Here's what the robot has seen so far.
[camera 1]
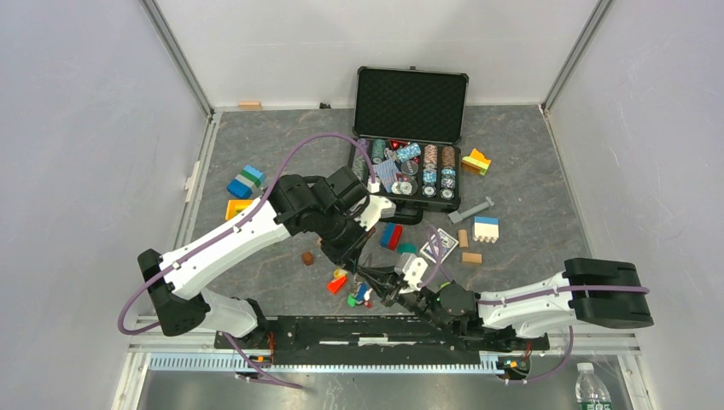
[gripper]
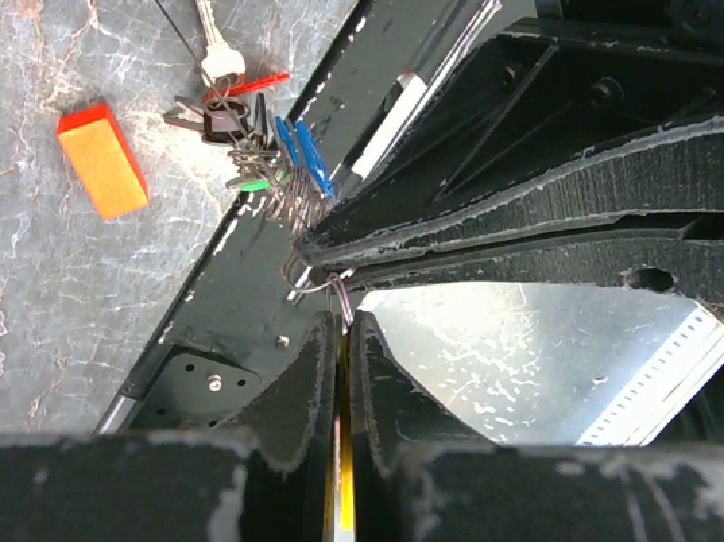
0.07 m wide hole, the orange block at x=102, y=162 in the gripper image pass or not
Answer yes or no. yes
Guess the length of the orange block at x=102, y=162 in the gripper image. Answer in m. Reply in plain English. It's about 0.055 m long.
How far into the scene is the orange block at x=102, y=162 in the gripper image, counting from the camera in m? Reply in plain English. About 0.285 m.
